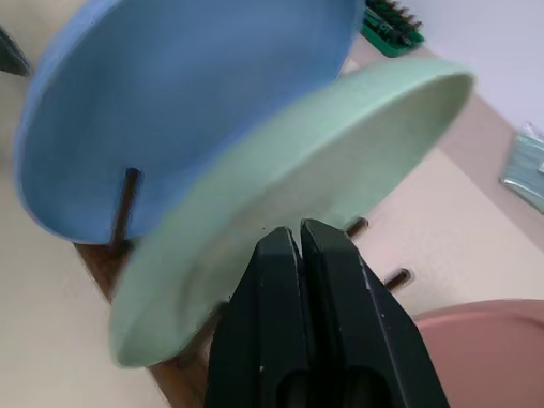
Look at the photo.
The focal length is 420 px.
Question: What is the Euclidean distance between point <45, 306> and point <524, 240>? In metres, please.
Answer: 0.484 metres

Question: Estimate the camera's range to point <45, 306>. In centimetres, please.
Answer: 23.6 centimetres

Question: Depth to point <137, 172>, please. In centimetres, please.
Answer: 19.7 centimetres

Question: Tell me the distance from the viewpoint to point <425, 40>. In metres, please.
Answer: 0.690 metres

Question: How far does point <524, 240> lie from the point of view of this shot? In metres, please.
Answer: 0.484 metres

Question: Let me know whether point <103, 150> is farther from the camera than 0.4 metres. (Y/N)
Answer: N

